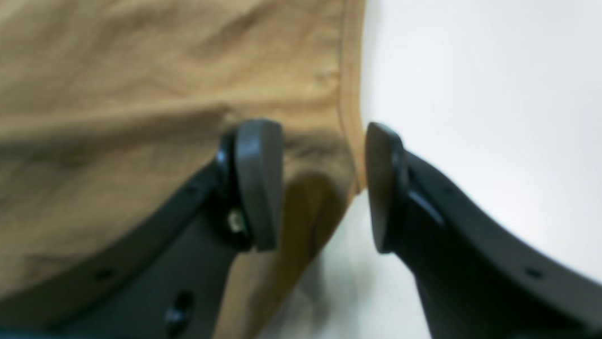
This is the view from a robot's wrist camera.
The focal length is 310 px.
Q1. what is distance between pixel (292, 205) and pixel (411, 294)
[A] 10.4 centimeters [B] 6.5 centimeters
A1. [B]

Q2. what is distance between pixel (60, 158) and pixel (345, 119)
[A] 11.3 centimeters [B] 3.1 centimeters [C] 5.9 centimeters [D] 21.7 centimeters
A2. [A]

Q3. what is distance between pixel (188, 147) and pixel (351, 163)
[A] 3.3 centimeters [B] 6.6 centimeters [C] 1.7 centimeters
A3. [B]

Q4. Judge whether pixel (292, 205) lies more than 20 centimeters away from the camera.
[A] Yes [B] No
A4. [B]

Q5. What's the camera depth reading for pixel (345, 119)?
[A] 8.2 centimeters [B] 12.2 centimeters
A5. [B]

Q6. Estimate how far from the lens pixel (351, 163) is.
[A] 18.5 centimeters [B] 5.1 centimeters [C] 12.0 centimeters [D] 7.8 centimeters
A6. [C]

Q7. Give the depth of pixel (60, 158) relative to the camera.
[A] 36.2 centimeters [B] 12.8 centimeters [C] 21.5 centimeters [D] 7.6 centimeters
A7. [B]

